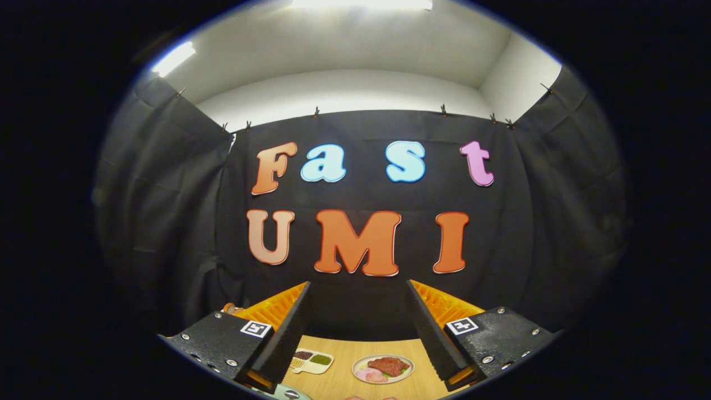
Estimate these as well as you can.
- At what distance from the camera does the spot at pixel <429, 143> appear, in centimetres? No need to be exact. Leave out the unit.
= 81
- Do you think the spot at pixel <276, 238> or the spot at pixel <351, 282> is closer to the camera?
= spot at pixel <351, 282>
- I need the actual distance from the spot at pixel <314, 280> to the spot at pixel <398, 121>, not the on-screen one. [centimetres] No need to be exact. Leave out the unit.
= 99
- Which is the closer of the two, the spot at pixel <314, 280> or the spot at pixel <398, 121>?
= spot at pixel <314, 280>
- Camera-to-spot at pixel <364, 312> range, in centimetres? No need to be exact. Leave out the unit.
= 67
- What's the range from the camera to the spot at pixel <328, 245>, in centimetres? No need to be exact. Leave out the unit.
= 77
